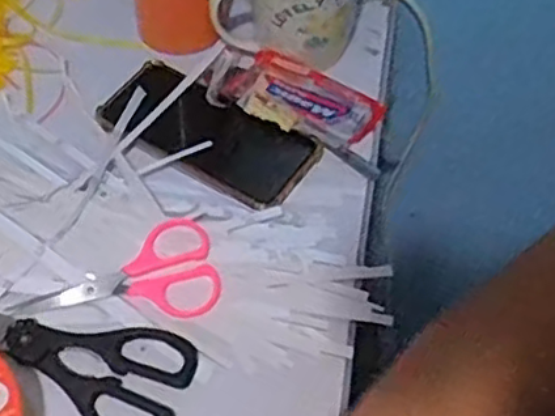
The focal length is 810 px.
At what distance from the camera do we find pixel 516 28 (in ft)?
2.399

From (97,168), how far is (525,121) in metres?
0.462

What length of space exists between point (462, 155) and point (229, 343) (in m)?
0.468

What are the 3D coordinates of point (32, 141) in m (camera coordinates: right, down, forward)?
(-0.191, -0.051, 0.608)

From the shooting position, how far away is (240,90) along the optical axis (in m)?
0.634

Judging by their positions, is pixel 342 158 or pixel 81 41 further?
pixel 81 41

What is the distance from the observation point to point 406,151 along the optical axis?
0.919 metres

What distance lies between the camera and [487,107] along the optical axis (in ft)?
2.762

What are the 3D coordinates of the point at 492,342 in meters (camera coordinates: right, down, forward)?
(0.103, 0.065, 0.410)

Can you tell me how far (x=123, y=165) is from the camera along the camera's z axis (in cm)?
59.7

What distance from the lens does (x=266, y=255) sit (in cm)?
55.7

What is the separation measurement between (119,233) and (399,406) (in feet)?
0.818

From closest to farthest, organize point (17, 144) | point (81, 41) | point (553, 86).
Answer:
point (17, 144), point (81, 41), point (553, 86)

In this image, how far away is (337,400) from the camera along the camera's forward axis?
51.3 centimetres

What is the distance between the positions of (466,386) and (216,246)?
213mm

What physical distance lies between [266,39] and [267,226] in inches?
6.46

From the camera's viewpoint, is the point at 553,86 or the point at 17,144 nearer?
the point at 17,144

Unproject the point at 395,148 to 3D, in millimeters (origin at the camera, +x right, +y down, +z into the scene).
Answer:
(128, -67, 917)

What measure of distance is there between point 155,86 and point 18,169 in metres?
0.131

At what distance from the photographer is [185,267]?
0.545 m

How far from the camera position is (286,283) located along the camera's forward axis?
54.9cm

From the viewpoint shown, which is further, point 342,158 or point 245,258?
point 342,158

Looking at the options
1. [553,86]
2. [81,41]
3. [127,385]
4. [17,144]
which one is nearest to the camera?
[127,385]
